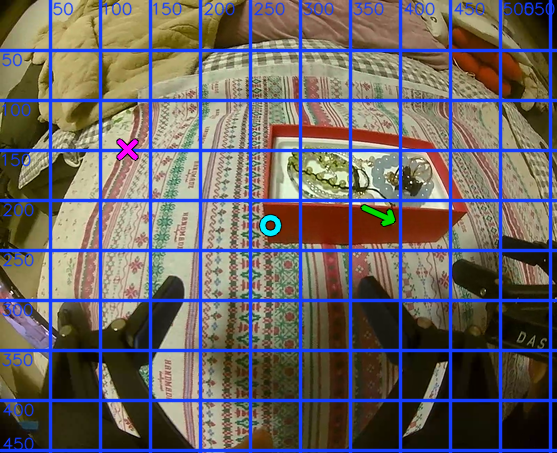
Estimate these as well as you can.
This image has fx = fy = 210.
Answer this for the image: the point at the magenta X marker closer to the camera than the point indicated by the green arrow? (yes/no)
no
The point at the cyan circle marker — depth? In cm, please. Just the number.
16.1
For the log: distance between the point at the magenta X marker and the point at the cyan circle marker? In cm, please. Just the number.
32.0
